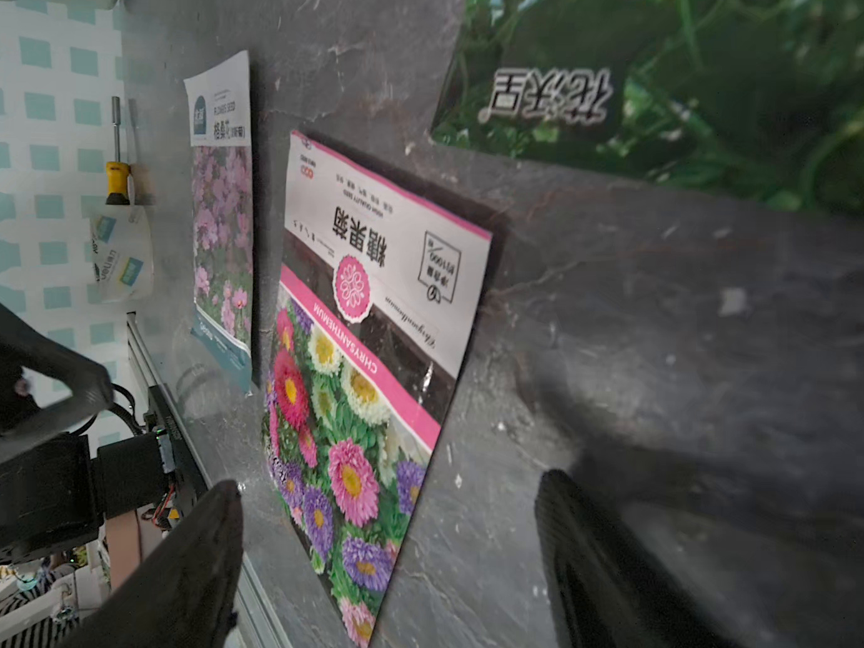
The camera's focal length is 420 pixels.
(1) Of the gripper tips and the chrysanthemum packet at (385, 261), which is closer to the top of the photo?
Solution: The chrysanthemum packet at (385, 261).
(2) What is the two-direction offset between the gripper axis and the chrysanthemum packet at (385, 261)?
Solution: 0.001 m left, 0.028 m up.
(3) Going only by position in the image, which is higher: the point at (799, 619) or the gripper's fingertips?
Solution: The gripper's fingertips.
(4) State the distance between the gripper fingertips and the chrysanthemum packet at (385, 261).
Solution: About 0.072 m.
